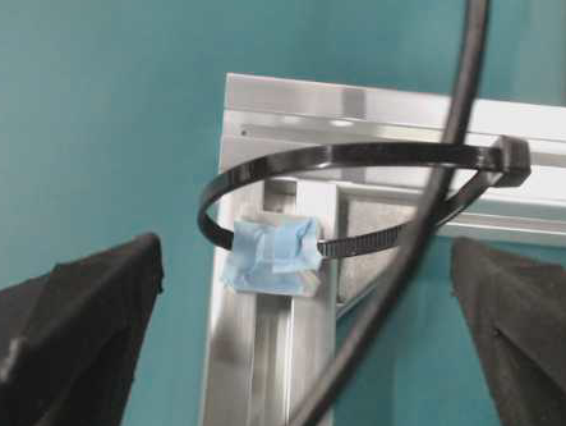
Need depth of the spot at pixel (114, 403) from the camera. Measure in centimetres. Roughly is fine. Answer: 13 cm
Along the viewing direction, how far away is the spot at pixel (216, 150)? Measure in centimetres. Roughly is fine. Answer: 24 cm
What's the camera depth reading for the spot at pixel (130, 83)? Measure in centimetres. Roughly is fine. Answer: 24 cm
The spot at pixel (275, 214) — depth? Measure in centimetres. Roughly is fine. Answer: 19 cm
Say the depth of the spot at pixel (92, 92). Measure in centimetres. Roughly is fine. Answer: 24 cm
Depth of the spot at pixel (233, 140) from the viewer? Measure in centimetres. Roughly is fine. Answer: 21 cm
